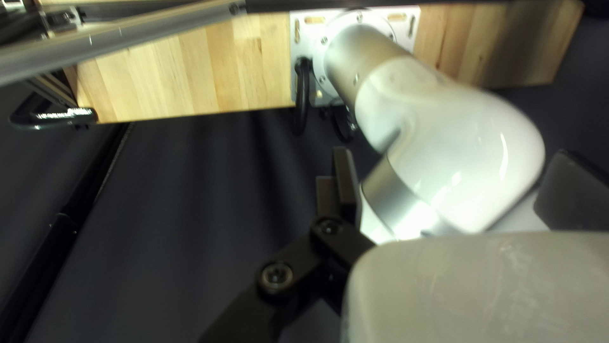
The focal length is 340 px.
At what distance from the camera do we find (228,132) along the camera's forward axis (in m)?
0.880

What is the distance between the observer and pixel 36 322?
470mm

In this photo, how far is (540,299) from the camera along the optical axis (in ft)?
0.210

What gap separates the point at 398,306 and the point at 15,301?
603 mm

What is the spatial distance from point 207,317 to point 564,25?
27.73 inches

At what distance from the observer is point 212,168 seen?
0.758m

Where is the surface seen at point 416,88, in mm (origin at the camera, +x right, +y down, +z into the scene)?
(89, -63, 262)

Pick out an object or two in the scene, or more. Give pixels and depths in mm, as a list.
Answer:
- dark curtain (190, 209): 653 mm

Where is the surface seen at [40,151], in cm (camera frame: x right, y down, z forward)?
(-59.0, -4.0, 75.9)

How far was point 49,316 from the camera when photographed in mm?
479

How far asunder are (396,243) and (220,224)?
22.62 inches

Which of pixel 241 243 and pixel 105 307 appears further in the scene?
pixel 241 243

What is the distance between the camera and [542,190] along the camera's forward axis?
139 millimetres

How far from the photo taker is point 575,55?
551 millimetres

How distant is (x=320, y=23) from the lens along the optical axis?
0.446m

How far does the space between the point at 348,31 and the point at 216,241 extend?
402 millimetres

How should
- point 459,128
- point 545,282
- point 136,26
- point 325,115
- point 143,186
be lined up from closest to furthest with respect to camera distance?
point 545,282 < point 459,128 < point 136,26 < point 325,115 < point 143,186
